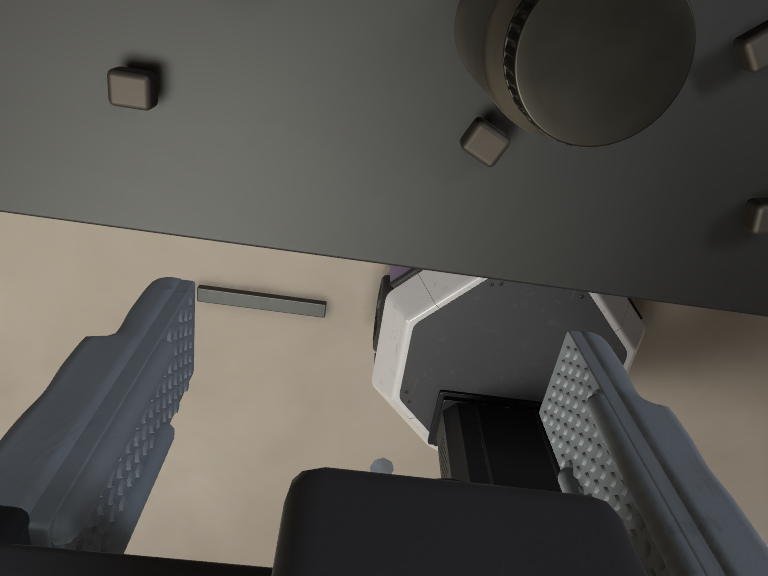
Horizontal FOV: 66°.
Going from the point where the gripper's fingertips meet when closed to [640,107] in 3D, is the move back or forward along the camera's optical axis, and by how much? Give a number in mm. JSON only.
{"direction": "forward", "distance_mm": 63}

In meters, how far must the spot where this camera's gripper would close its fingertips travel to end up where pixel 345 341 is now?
1.213

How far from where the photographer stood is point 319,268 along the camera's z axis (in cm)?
127.7

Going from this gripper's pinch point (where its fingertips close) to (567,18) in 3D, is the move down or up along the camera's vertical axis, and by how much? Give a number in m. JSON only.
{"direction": "up", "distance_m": 0.110}

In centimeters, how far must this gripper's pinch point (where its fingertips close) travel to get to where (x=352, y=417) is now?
134.4

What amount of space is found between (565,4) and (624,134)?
0.053 meters

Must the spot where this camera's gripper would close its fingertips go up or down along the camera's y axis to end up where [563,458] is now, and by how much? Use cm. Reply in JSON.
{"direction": "down", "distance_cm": 2.5}

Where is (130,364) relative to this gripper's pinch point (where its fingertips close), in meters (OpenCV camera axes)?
(-0.047, -0.002, -0.044)

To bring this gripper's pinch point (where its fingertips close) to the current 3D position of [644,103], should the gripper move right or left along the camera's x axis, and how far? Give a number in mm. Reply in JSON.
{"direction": "right", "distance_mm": 98}

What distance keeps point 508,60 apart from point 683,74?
0.206 ft

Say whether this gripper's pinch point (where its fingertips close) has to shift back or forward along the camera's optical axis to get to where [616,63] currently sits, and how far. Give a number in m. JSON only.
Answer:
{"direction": "forward", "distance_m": 0.056}

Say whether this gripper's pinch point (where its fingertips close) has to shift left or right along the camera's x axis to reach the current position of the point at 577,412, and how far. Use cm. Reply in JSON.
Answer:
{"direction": "right", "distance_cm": 4.8}

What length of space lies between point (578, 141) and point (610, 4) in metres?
0.047

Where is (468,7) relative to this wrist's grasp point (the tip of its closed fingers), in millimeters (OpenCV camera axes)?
(44, -159, 145)

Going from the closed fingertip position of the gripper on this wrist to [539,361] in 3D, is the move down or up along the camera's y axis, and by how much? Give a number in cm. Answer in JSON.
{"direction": "down", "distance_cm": 11.7}

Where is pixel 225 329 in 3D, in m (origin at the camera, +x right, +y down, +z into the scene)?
(-0.359, 0.094, 1.348)

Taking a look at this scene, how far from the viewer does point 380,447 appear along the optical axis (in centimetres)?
150.9

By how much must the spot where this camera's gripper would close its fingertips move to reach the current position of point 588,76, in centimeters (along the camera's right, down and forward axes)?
(7.5, -9.3, 5.8)

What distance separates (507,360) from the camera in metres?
1.084

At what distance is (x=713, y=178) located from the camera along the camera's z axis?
399 millimetres
